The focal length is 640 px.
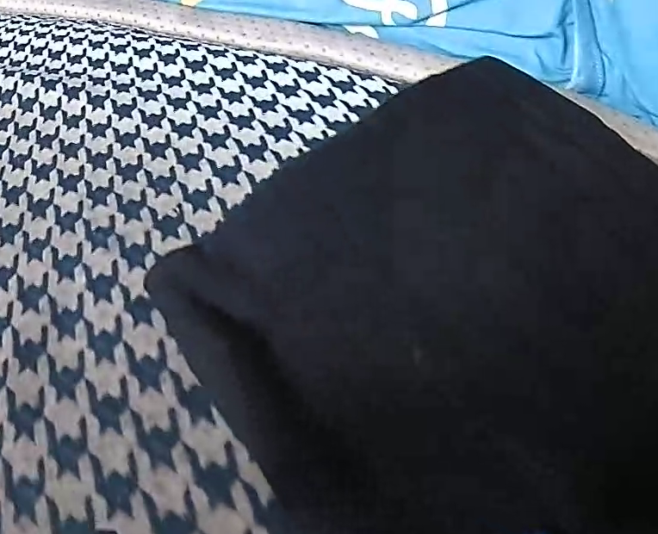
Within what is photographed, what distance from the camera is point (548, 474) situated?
0.18 meters

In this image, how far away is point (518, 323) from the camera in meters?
0.21

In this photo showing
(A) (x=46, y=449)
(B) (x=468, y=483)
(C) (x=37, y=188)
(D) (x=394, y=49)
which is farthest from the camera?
(D) (x=394, y=49)

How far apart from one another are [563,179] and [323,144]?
0.10 m

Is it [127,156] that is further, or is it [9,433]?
[127,156]

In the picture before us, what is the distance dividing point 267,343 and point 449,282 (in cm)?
6.8

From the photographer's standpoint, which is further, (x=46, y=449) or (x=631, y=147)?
(x=631, y=147)

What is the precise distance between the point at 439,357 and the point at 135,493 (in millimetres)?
111

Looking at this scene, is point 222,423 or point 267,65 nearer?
point 222,423

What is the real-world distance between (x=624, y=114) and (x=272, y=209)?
0.803 ft

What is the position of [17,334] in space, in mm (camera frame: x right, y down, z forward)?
(-131, 24, 247)

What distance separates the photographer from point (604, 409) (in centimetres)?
19.1

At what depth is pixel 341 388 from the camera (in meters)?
0.21

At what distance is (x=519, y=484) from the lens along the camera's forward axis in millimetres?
177

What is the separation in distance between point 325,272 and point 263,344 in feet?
0.12

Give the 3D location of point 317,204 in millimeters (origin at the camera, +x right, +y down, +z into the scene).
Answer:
(-4, -24, 244)

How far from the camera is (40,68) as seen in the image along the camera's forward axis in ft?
1.44

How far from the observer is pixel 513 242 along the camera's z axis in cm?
22.9

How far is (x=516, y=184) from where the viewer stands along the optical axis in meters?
0.24

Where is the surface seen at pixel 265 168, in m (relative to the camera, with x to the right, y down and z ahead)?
(-0.032, -0.051, 0.325)

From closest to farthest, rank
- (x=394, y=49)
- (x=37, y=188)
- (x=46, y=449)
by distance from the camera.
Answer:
(x=46, y=449), (x=37, y=188), (x=394, y=49)

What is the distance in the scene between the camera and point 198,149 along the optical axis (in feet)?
1.12

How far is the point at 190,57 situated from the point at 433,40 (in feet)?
0.54
